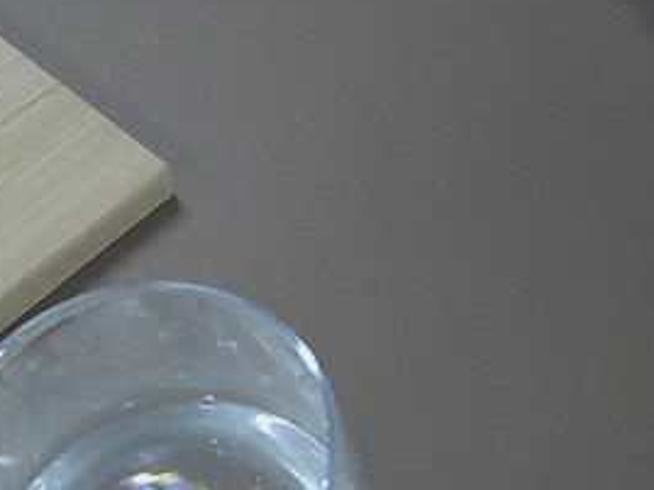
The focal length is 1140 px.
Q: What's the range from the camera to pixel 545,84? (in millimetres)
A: 492 mm
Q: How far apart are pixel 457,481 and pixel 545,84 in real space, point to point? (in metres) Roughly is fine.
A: 0.19 m
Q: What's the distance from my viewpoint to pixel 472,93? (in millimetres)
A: 490 mm
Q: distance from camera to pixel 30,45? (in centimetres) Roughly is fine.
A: 51 cm
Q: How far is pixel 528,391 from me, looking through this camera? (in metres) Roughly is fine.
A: 0.40 m
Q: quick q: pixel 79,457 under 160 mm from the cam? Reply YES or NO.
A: NO
